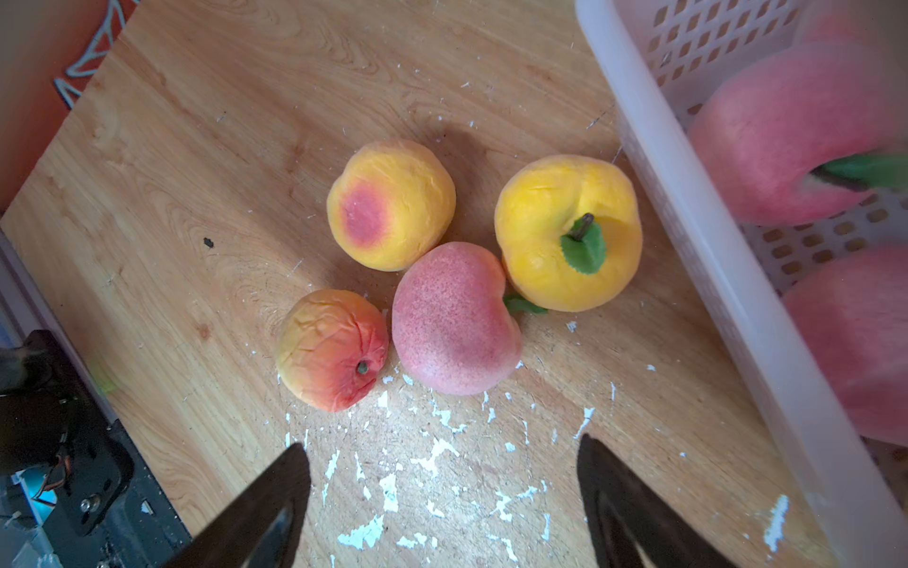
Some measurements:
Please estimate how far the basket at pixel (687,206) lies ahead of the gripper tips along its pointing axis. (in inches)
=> Something like 1.8 inches.
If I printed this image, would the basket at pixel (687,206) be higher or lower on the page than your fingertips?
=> In the image, the basket at pixel (687,206) appears higher than the fingertips.
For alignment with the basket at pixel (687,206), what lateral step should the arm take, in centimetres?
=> About 8.3 centimetres right.
